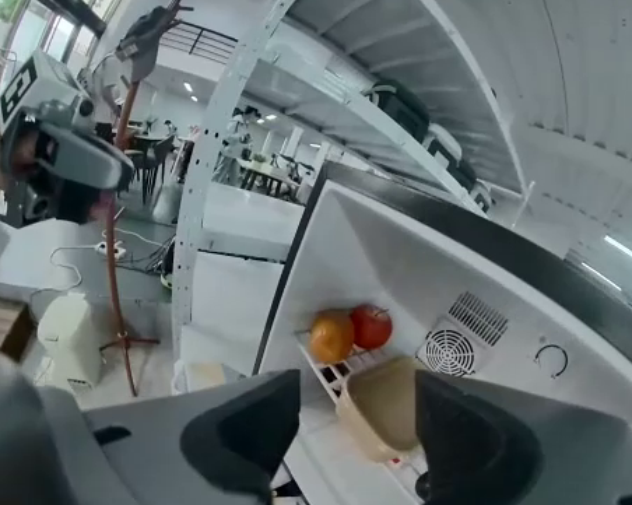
- Is the spot at (485, 322) more distant from the camera than 48 cm? (Y/N)
= N
- i need the depth for the spot at (467, 121)
Give it in centimeters. Leave out the unit.
= 83.3
- Given the spot at (445, 213) and the spot at (333, 321), return the one farther from the camera.
= spot at (333, 321)
- Between the spot at (445, 213) and the spot at (378, 425), what's the distance? Give it in centimeters. Leave out the unit.
= 22.1
- What distance separates the spot at (481, 98) from the camera? Give it in centimeters. Leave out the unit.
= 60.3
- So how far away from us is the spot at (192, 227) in this picture? Give it in centimeters. Leave out the unit.
= 45.4
